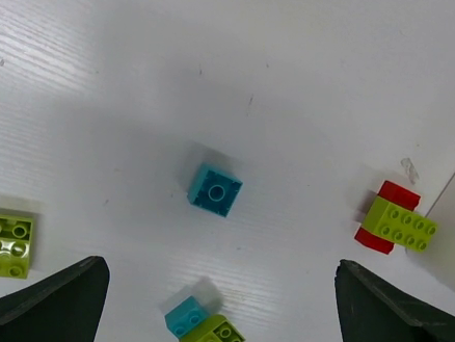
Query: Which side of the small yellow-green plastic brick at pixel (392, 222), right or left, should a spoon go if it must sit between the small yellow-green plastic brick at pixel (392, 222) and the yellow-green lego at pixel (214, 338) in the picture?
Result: left
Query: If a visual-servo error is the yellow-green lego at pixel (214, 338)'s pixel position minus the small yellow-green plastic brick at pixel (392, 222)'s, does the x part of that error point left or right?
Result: left
